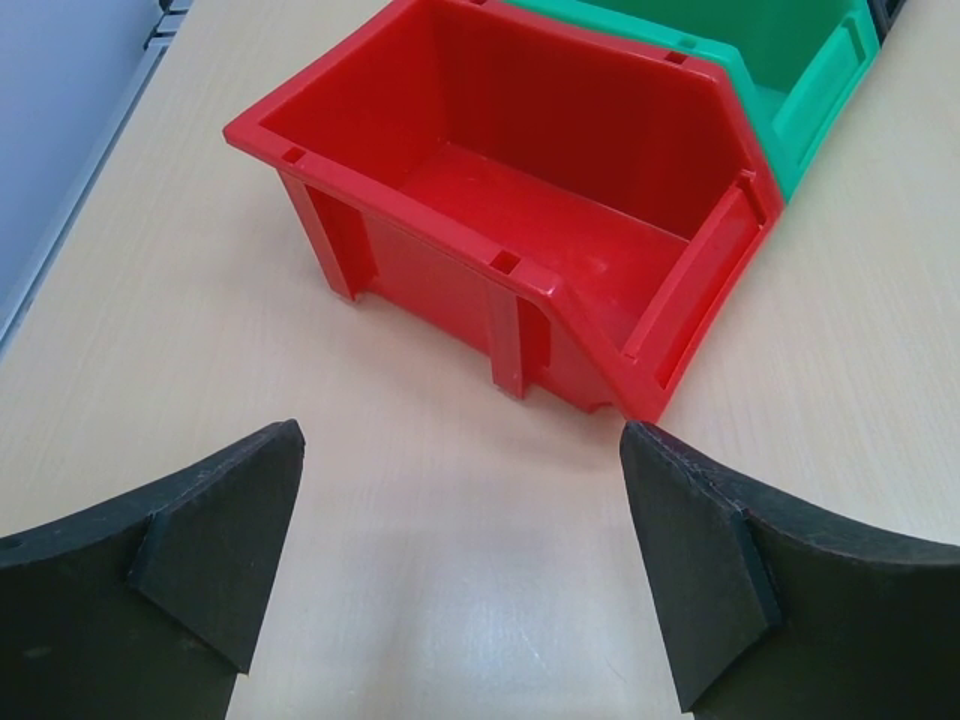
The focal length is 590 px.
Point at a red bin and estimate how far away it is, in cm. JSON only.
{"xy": [555, 188], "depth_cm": 28.6}
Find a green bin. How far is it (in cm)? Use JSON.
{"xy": [795, 56], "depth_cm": 29.4}
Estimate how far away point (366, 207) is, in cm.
18.8
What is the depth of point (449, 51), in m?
0.26
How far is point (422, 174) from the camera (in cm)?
29.8
